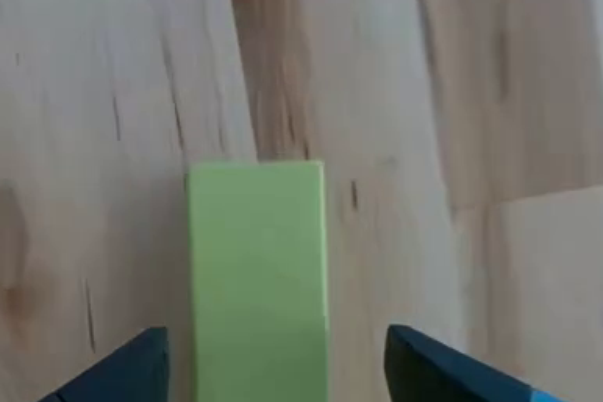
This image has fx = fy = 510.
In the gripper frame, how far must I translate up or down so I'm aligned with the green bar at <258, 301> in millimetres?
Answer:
up: 9
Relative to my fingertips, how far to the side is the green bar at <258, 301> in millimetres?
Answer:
left: 5
